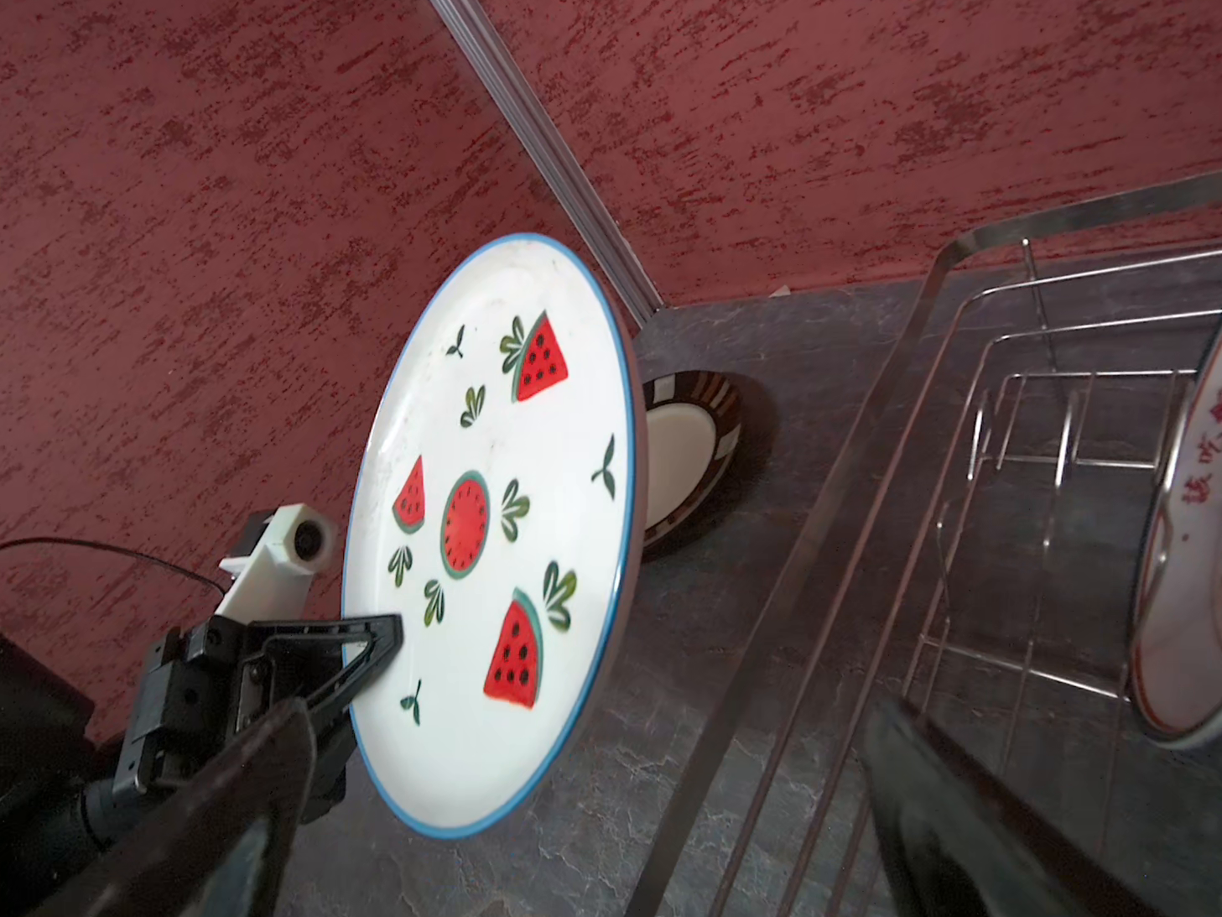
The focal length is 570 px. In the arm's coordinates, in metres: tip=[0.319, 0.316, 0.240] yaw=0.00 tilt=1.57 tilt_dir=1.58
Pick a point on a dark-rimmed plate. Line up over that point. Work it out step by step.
Dark-rimmed plate: pixel (691, 445)
Where the gripper would land: below the picture
Offset right in the picture: about -0.013 m
Offset up in the picture: about 0.378 m
Picture right, in the arm's axes = (cos(yaw), sin(yaw)) = (cos(0.00), sin(0.00)) = (1.000, 0.000)
Picture up, in the arm's axes = (-sin(yaw), cos(yaw)) = (0.000, 1.000)
Move = offset right * picture right + offset up * picture up = -0.013 * (1.000, 0.000) + 0.378 * (0.000, 1.000) = (-0.013, 0.378) m
New position = tip + move = (0.319, 0.316) + (-0.013, 0.378) = (0.306, 0.694) m
Length of the move = sqrt((-0.013)^2 + 0.378^2) = 0.378 m
Lined up to begin with (within 0.02 m)? 0.378 >= 0.02, so no
